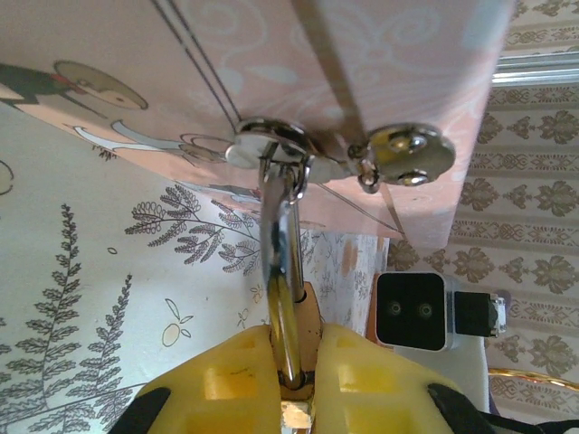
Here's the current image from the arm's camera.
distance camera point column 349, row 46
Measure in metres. 0.044
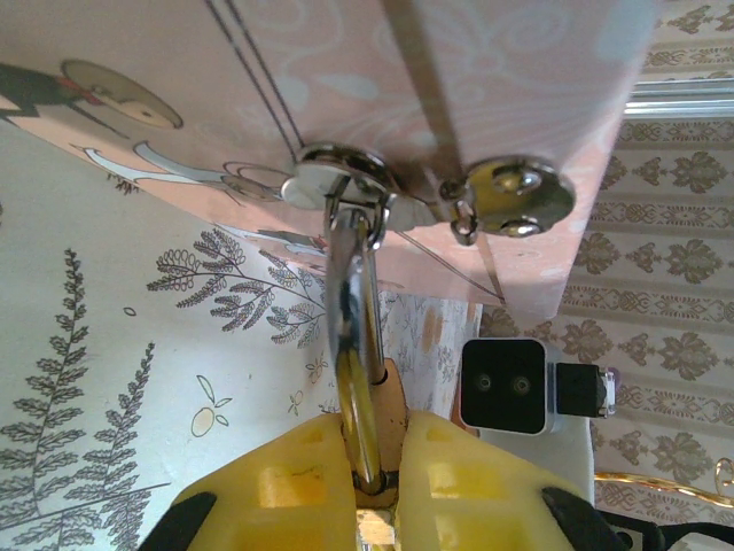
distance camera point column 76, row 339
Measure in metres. 0.084
